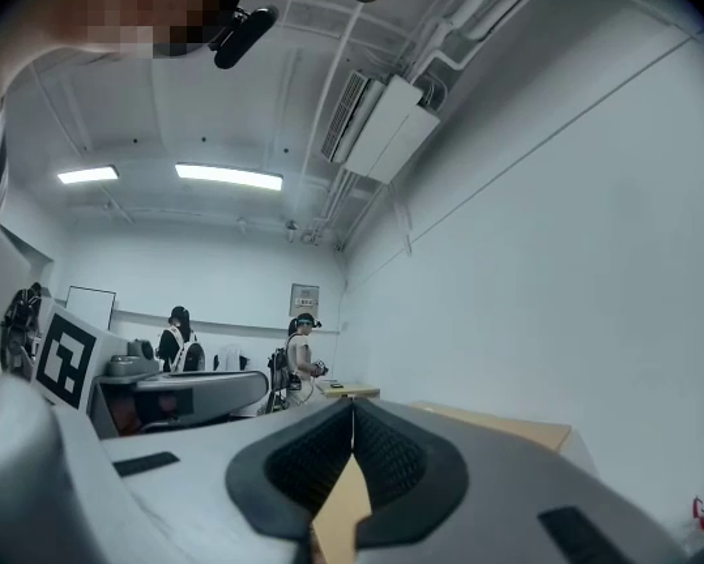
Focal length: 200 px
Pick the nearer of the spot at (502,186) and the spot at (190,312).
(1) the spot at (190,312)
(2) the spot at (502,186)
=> (2)
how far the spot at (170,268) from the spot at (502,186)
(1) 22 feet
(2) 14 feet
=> (2)
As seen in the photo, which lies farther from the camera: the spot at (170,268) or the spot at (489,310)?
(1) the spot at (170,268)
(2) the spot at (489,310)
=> (1)
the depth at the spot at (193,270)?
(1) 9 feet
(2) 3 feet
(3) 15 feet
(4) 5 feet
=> (1)
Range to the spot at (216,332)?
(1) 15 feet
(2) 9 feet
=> (2)
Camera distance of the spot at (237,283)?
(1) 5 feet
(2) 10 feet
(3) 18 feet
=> (2)
